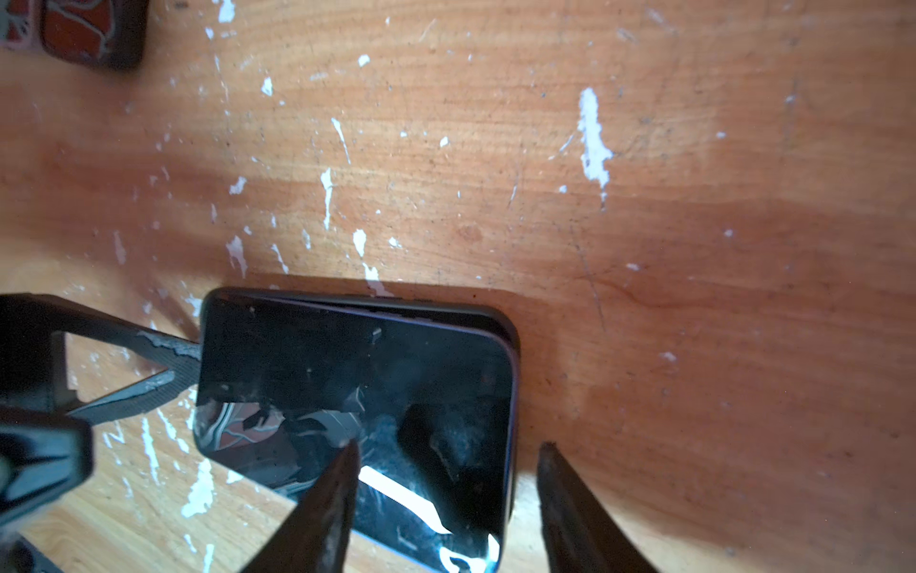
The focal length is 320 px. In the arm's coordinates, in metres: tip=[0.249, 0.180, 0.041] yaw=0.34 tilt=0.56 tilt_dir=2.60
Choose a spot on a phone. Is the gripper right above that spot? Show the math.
Phone: pixel (322, 371)
Where the gripper would land: (454, 444)
Offset right in the picture ≈ -0.054 m
Offset up in the picture ≈ 0.016 m
Picture right, in the arm's axes = (cos(yaw), sin(yaw)) = (cos(0.34), sin(0.34)) = (0.943, 0.333)
Picture up, in the arm's axes = (-sin(yaw), cos(yaw)) = (-0.333, 0.943)
Move = offset right × picture right + offset up × picture up = -0.054 × (0.943, 0.333) + 0.016 × (-0.333, 0.943) = (-0.056, -0.003) m
Goal = tip + move = (0.249, 0.180) + (-0.056, -0.003) = (0.193, 0.177) m
Distance to move = √((-0.056)² + (-0.003)²) = 0.056 m
Lined up (within 0.02 m)? 0.056 ≥ 0.02, so no
